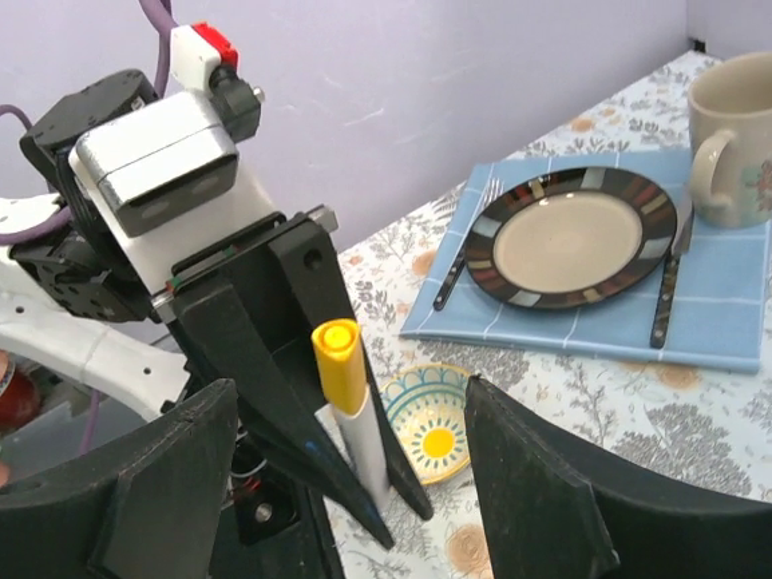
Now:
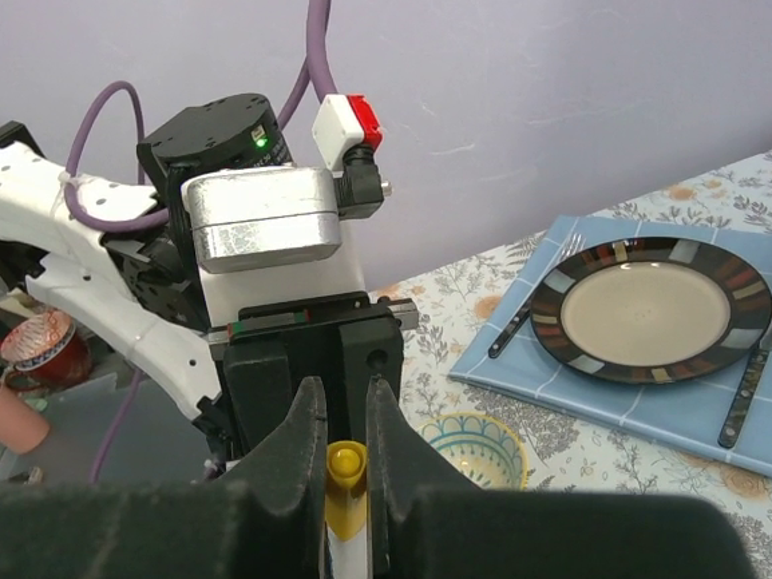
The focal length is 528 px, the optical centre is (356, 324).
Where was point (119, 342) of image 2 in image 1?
[68, 367]
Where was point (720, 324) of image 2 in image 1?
[635, 239]
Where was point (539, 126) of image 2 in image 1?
[442, 81]
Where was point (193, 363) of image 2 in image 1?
[147, 371]
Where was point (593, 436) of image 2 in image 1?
[542, 363]
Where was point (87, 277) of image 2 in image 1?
[19, 308]
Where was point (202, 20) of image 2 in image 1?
[85, 23]
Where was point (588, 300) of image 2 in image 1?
[515, 239]
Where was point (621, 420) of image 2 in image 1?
[564, 343]
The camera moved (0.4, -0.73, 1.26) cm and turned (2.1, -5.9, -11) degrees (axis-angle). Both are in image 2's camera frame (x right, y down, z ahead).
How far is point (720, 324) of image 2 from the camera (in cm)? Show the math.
Match in image 1: (635, 239)
Lens distortion: small
Corrected for the turn = (635, 239) rotated by (-2.1, 5.9, 11) degrees = (718, 317)
Disparity in y = 317 - 324 = -7 px, too small to triangulate
Depth ~ 50.8 cm
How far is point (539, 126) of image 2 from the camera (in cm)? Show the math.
Match in image 1: (442, 81)
Lens distortion: small
Corrected for the turn = (442, 81) rotated by (-2.1, 5.9, 11) degrees = (541, 124)
Disparity in x = 541 - 539 = 2 px, too small to triangulate
Depth ~ 68.2 cm
